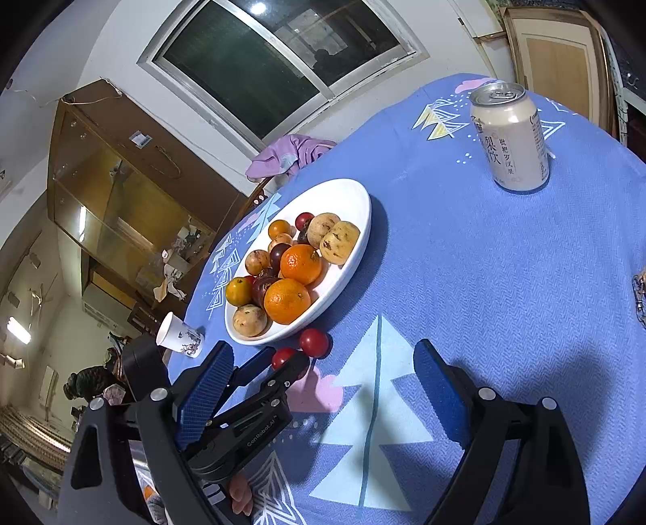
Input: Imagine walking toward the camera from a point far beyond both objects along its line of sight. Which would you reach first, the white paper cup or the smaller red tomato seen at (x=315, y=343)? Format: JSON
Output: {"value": "the white paper cup"}
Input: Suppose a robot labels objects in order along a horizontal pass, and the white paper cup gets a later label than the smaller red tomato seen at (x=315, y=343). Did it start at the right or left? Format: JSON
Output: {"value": "right"}
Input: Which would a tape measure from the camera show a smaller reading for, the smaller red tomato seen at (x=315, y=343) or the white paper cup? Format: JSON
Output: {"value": "the smaller red tomato"}
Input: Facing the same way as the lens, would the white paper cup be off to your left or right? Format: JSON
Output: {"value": "left"}
